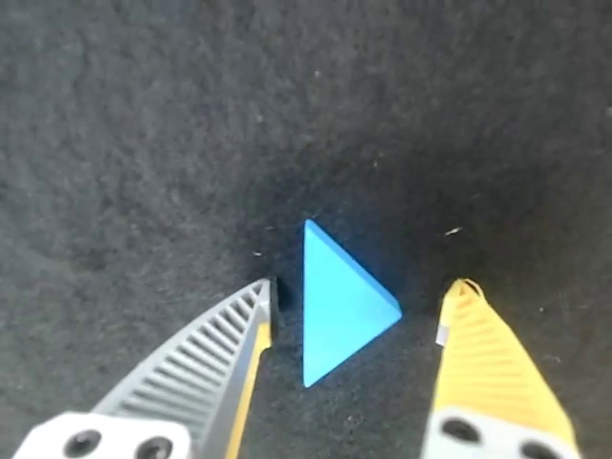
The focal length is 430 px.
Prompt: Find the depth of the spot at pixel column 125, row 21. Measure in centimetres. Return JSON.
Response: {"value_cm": 8.1}

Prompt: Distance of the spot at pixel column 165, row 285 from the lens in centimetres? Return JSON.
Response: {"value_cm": 10.5}

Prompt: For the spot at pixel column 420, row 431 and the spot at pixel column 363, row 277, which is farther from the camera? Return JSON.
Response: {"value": "spot at pixel column 420, row 431"}

